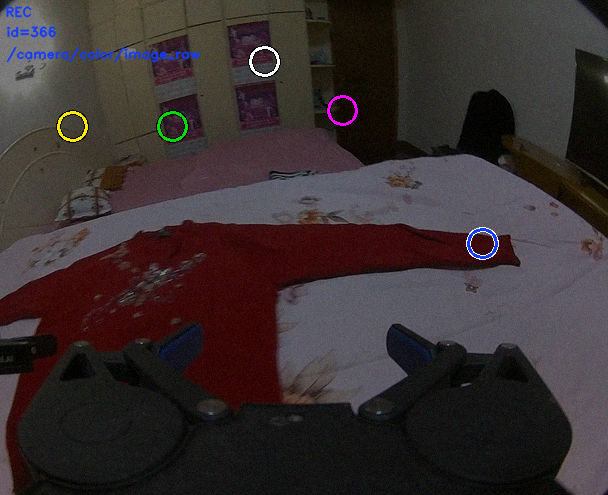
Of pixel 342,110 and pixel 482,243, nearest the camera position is pixel 482,243.
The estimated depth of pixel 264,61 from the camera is 7 ft.
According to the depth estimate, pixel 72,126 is 5 ft from the camera.
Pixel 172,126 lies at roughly 8 ft from the camera.
